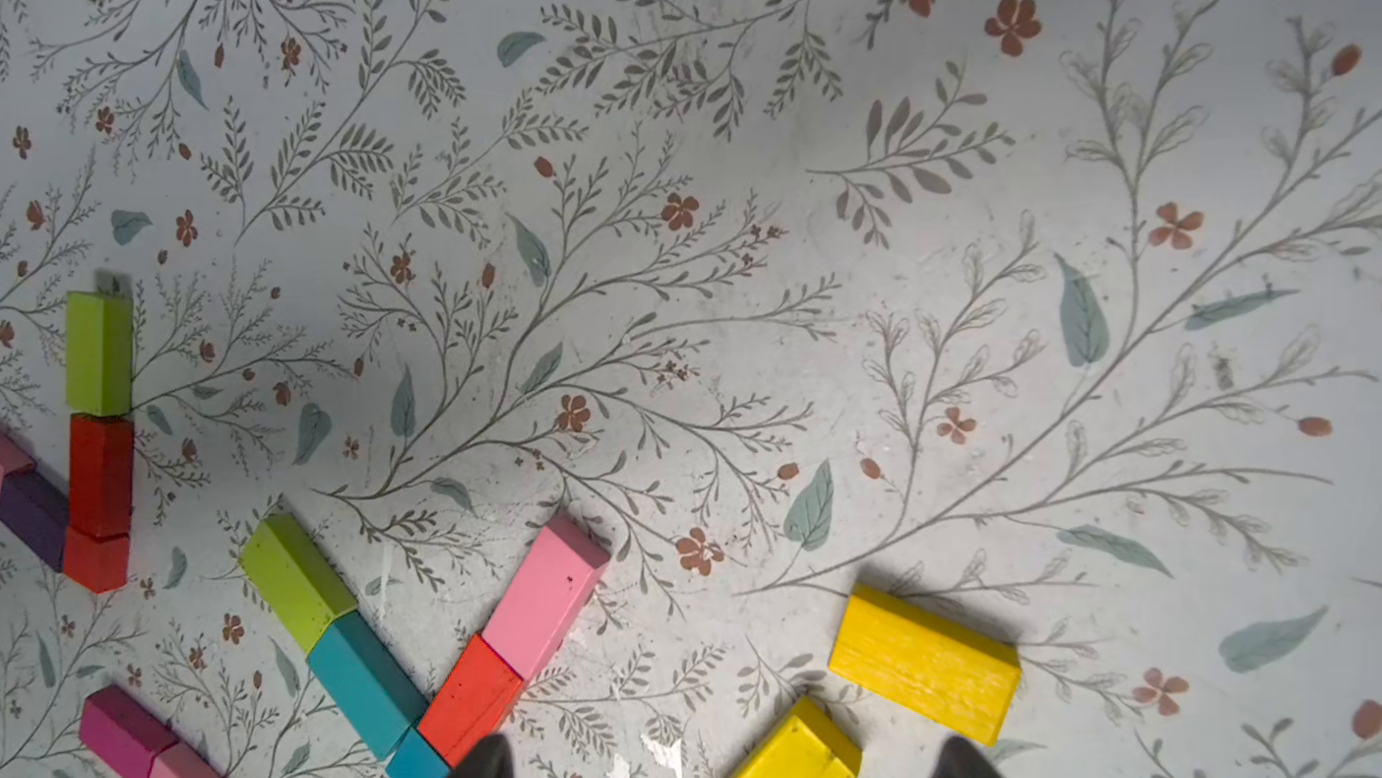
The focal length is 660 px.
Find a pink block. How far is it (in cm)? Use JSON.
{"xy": [564, 564], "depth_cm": 27.2}
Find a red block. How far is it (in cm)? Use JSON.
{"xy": [98, 437], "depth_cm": 36.1}
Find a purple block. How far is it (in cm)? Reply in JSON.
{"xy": [32, 507], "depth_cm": 38.4}
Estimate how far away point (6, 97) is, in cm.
38.7
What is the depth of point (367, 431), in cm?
31.9
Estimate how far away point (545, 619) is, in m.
0.28
